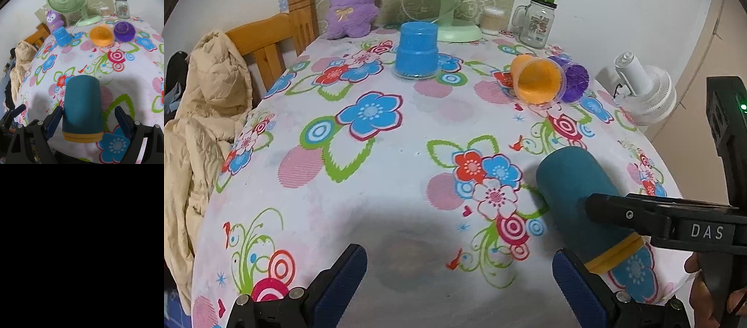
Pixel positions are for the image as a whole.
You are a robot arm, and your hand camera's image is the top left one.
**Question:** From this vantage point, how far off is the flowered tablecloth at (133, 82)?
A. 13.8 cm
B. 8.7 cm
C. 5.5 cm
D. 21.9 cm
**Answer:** A. 13.8 cm

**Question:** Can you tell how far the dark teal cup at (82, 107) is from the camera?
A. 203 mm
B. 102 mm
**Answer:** B. 102 mm

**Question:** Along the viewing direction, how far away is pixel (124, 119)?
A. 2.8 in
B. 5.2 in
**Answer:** A. 2.8 in

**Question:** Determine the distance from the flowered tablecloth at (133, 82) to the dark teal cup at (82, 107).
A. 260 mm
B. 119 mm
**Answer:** B. 119 mm

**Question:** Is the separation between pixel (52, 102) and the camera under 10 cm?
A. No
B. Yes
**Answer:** A. No

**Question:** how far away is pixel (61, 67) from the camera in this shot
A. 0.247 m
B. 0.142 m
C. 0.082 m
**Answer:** A. 0.247 m

